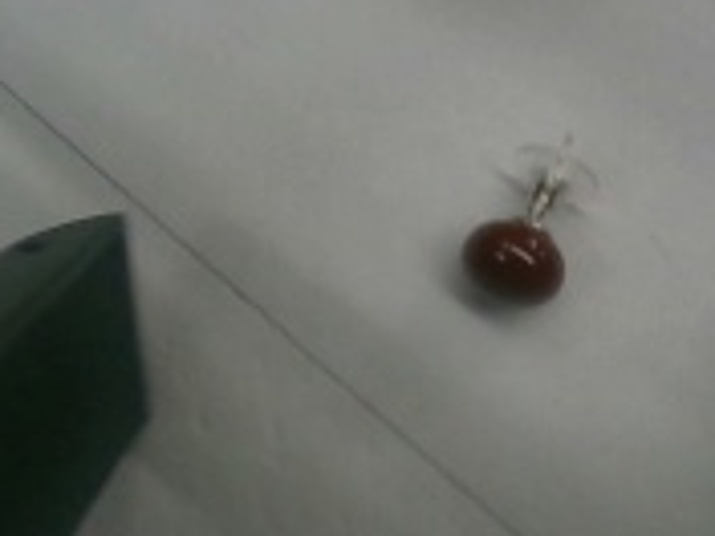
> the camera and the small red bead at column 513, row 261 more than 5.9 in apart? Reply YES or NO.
NO
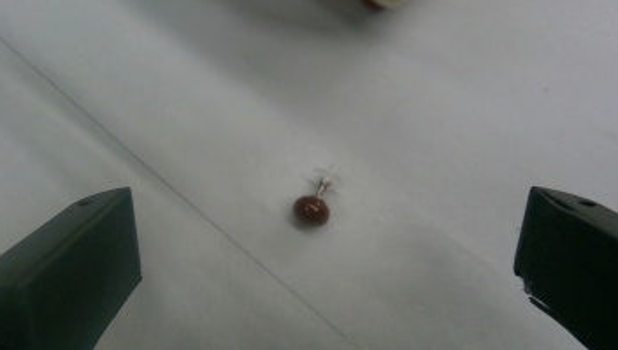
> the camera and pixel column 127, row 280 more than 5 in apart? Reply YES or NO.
NO
